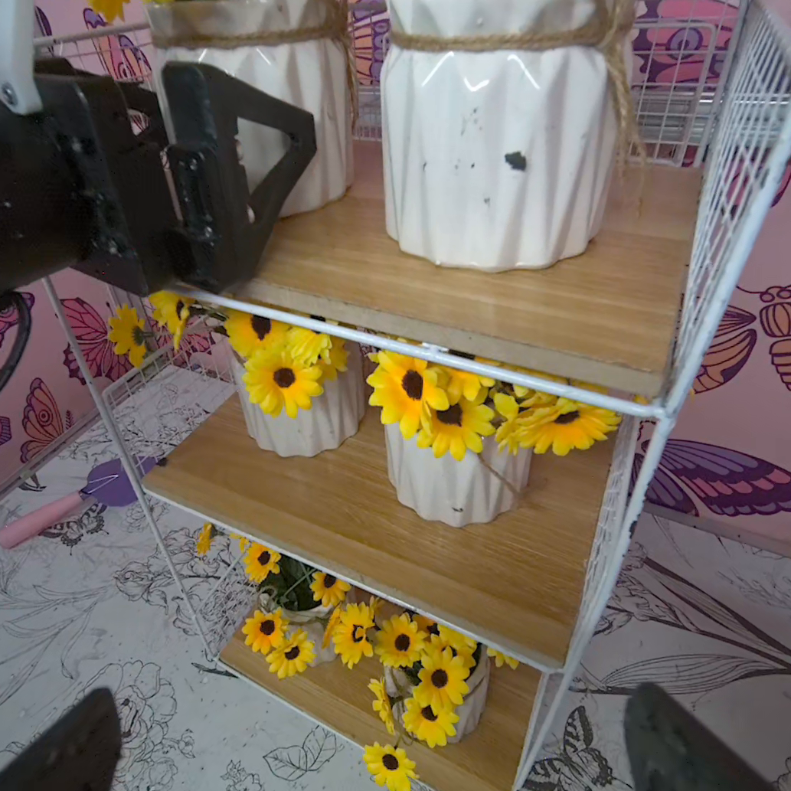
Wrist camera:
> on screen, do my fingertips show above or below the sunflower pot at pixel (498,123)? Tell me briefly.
In the camera image, the fingertips are below the sunflower pot at pixel (498,123).
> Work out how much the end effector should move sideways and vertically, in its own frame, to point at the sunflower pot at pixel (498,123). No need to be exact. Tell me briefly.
Go 4cm to the right and 9cm up.
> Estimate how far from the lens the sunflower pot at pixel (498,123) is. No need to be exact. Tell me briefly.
It's 17cm away.
